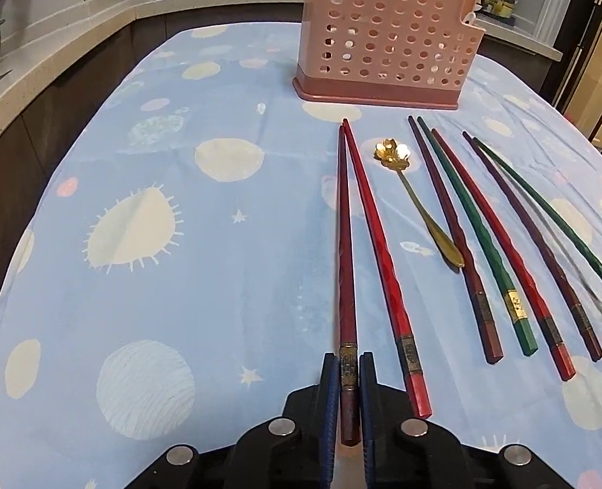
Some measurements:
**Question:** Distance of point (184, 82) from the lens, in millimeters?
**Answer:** About 328 mm from the camera.

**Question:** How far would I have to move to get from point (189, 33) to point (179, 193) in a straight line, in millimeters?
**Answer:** It comes to 437 mm.

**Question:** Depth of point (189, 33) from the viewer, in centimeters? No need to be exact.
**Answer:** About 47 cm from the camera.

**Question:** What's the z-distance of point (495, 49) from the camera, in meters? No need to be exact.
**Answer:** Around 0.79 m.

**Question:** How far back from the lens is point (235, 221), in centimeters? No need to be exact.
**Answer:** The camera is 19 cm from point (235, 221).

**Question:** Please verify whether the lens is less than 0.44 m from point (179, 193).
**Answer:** Yes.

